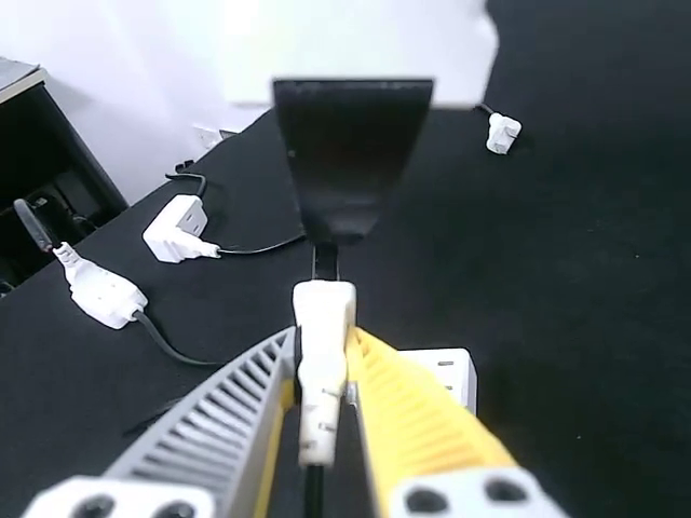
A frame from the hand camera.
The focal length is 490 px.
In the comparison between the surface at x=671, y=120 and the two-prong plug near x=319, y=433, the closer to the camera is the two-prong plug near x=319, y=433.
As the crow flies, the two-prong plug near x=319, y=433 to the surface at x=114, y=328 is 26.1 cm.
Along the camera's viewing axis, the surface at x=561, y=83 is 38.5 cm out.
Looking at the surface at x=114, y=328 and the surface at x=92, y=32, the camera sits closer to the surface at x=114, y=328.
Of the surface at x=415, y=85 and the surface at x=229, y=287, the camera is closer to the surface at x=415, y=85.
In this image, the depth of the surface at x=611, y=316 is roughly 22.9 cm.
